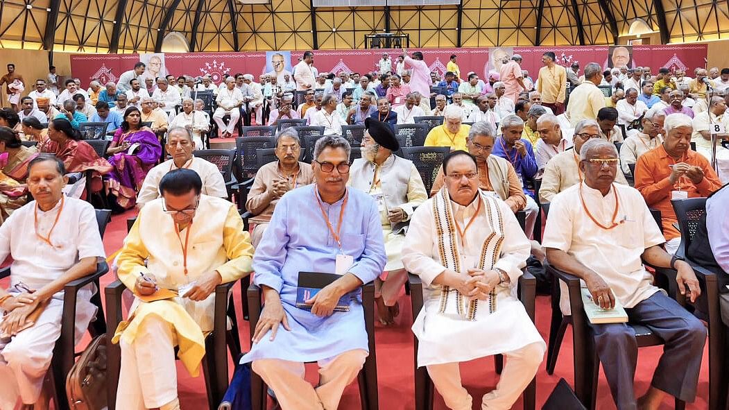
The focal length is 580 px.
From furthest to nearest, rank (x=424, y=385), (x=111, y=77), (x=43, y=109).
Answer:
(x=111, y=77) → (x=43, y=109) → (x=424, y=385)

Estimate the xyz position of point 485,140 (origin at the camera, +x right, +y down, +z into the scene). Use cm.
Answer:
(78, -42, 374)

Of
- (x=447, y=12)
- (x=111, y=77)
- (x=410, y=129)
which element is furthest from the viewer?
(x=447, y=12)

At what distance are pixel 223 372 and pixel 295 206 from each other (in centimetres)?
83

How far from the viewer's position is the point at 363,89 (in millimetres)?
11234

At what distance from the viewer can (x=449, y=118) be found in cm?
573

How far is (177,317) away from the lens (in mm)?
2471

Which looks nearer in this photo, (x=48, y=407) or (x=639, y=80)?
(x=48, y=407)

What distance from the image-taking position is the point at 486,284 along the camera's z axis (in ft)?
8.35

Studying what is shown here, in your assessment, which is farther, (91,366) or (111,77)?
(111,77)

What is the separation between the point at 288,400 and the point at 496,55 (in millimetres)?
14959

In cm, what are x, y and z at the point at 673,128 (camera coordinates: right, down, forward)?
(201, -50, 378)

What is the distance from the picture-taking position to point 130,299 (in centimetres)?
311

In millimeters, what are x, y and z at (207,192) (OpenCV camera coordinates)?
(-1108, -88, 4078)

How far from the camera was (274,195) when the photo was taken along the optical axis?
377 cm

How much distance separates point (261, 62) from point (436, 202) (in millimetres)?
14752

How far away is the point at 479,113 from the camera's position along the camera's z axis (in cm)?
834

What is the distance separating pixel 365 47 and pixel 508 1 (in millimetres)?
6987

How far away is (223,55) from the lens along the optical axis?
53.8ft

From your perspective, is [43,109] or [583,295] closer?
[583,295]

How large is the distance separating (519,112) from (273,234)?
4759mm

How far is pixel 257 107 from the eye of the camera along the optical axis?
12430 mm

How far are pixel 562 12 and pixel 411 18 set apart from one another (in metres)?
6.99
